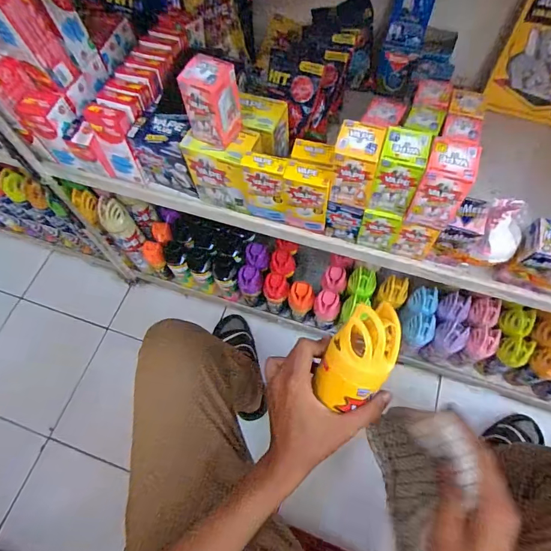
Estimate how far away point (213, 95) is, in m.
0.460
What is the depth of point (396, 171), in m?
0.435
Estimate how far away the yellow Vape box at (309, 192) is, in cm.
53.9
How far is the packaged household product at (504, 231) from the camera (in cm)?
48.8
